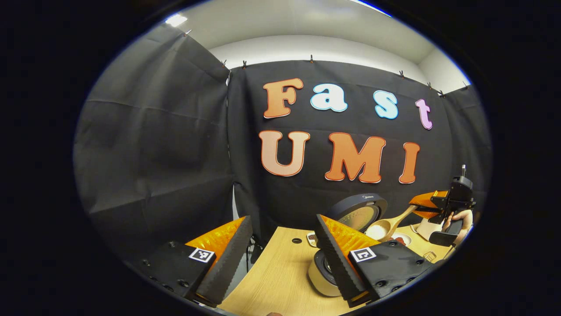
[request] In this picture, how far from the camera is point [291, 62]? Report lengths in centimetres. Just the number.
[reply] 81.1
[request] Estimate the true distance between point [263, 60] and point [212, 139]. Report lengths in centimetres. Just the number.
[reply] 83.6
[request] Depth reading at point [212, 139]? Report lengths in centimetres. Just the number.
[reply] 76.6
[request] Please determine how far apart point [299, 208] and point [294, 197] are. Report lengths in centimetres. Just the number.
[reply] 9.2
